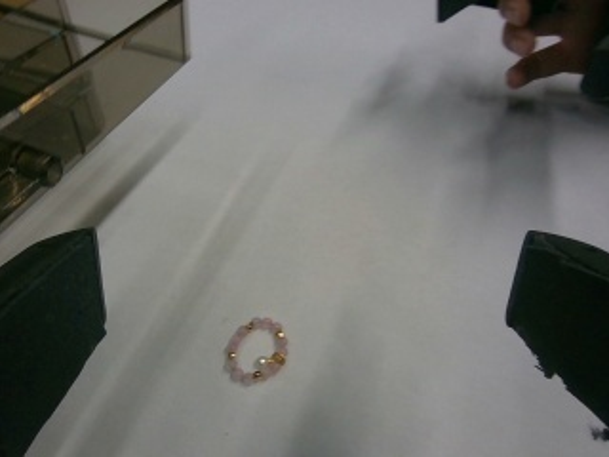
**Question:** Depth ordering question: the spot at (497,290) in front of the spot at (278,347) relative to the camera?
(A) No (B) Yes
**Answer:** A

**Question:** Give me the range from the camera to the spot at (309,353).
(A) 174 mm (B) 48 mm (C) 92 mm
**Answer:** A

**Question:** Q: distance between the spot at (497,290) and the spot at (295,349)?
(A) 202 mm (B) 758 mm (C) 391 mm (D) 104 mm
**Answer:** D

**Question:** What's the range from the camera to the spot at (216,393)?
(A) 158 mm (B) 228 mm
**Answer:** A

**Question:** I want to know how far the spot at (295,349) is from the camera.
(A) 288 mm (B) 174 mm
**Answer:** B

**Question:** distance from camera to the spot at (233,417)?
(A) 326 mm (B) 153 mm
**Answer:** B

